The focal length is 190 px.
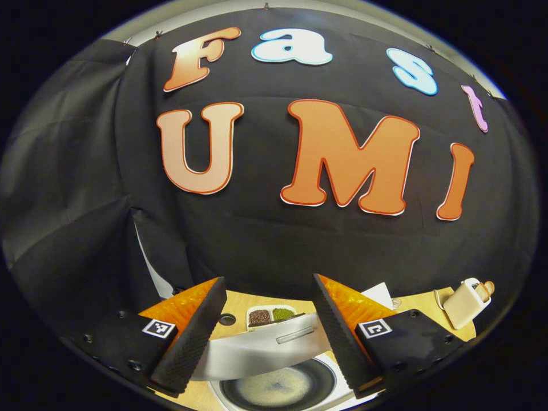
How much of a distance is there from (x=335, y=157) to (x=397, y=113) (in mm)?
248

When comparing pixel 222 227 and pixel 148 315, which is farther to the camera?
pixel 222 227

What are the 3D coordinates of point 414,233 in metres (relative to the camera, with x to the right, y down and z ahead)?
(0.458, 0.102, 0.455)

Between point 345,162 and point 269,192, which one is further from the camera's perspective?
point 269,192

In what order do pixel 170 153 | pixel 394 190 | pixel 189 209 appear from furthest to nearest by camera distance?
pixel 189 209, pixel 170 153, pixel 394 190

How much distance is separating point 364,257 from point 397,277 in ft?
0.685

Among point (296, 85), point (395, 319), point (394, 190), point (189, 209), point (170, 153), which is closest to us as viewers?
point (395, 319)

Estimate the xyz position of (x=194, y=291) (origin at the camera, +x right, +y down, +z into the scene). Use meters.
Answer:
(-0.058, 0.074, 0.113)

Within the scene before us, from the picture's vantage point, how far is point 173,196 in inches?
24.05

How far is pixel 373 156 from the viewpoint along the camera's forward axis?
40.0 cm

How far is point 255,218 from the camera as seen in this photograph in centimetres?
53.1

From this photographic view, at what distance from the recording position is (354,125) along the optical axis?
383 mm

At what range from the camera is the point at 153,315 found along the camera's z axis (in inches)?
2.85

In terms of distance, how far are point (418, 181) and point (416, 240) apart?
0.735 feet

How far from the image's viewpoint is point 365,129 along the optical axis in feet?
1.253

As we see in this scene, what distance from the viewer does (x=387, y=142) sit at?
1.248 ft

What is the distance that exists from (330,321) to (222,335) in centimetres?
48.9

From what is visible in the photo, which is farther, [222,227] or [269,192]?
[222,227]

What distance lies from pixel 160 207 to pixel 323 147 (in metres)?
0.663

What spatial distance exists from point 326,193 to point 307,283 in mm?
370

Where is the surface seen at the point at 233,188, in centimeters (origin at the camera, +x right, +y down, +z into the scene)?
(-11.5, -5.7, 51.1)

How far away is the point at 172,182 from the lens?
0.584m

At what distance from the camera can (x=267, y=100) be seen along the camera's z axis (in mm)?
397
